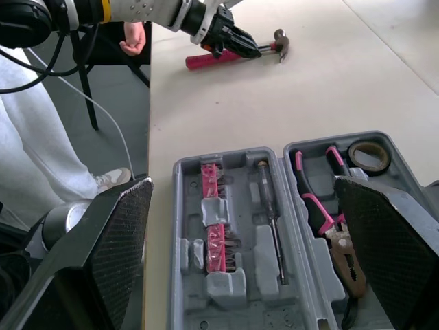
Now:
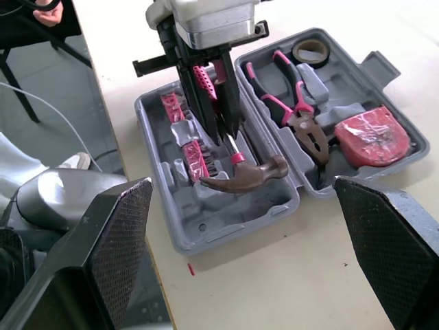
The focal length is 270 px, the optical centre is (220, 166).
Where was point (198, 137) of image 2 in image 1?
[226, 221]
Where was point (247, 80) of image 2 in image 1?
[293, 171]
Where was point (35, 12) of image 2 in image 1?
[121, 42]
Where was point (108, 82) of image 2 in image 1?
[158, 132]
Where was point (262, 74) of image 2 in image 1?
[310, 166]
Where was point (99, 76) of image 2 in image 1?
[152, 124]
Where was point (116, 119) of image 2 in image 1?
[154, 172]
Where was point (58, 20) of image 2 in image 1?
[138, 52]
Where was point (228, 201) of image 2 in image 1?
[239, 305]
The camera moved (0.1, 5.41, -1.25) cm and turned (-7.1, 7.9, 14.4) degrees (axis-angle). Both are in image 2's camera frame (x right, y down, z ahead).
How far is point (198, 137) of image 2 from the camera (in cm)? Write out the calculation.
Match in image 1: (226, 221)
Lens distortion: small
Without the rotation = (226, 221) rotated by (7.1, -7.9, -14.4) degrees = (198, 189)
Parallax in y = 189 - 137 = 52 px
Pixels from centre = 189 - 166 = 23 px
Depth = (focal length × move down - pixels from centre × move ahead) / parallax = (270 × 5.41 - 23 × (-1.25)) / 52 = (1460.7 - (-28.75)) / 52 = 1489.45 / 52 = 28.6 cm
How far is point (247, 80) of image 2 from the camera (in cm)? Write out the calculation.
Match in image 1: (293, 171)
Lens distortion: small
Without the rotation = (293, 171) rotated by (7.1, -7.9, -14.4) degrees = (250, 125)
Parallax in y = 125 - 80 = 45 px
Pixels from centre = 125 - 166 = -41 px
Depth = (focal length × move down - pixels from centre × move ahead) / parallax = (270 × 5.41 - (-41) × (-1.25)) / 45 = (1460.7 - 51.25) / 45 = 1409.45 / 45 = 31.3 cm
